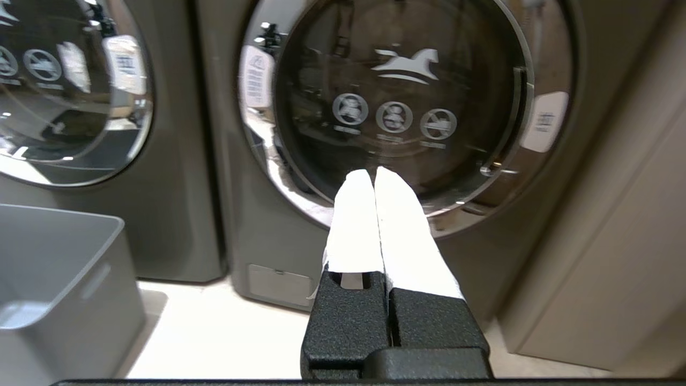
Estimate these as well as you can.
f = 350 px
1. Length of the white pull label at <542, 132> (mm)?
95 mm.
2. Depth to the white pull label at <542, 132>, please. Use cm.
56.3 cm.
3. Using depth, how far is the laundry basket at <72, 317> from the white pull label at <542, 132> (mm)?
824 mm.
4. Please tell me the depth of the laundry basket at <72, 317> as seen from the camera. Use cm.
56.0 cm.
